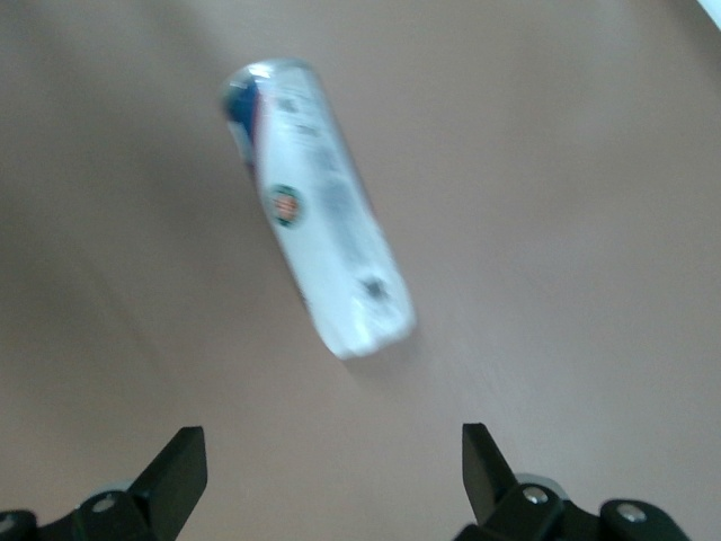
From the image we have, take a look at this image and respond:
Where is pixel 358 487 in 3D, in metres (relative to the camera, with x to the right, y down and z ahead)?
(-0.004, 0.185, 0.373)

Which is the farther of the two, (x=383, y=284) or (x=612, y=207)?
(x=612, y=207)

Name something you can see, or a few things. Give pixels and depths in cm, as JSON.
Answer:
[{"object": "can", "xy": [316, 255], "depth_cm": 32.7}]

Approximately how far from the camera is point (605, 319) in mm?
366

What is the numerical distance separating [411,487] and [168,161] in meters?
0.35

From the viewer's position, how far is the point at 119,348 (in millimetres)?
375

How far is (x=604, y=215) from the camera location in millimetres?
363

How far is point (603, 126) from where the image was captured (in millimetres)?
361

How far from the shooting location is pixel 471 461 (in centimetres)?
13.5

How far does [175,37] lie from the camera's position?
14.19 inches

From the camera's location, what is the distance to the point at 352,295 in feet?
1.06

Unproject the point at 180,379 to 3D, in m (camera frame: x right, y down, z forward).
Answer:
(-0.158, 0.092, 0.375)

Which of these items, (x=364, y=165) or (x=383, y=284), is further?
(x=364, y=165)

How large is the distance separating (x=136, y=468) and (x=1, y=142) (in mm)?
299

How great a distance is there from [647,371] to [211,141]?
416 mm

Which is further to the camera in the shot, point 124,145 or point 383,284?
point 124,145

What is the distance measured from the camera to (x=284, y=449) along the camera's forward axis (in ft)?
1.23

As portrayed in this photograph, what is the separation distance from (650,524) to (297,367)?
0.31 m
